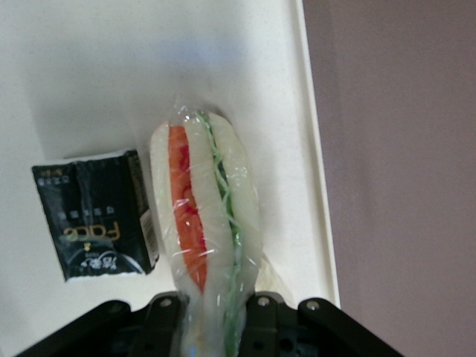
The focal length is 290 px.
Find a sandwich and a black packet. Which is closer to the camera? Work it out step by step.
Sandwich: at (204, 223), depth ~ 12.0 cm
Black packet: at (93, 216), depth ~ 16.0 cm
Compare the depths: 12.0 < 16.0
Answer: sandwich
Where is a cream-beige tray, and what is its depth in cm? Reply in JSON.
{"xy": [149, 75], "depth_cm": 17.1}
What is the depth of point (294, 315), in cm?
10.0
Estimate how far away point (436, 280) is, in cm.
20.8
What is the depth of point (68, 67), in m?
0.169
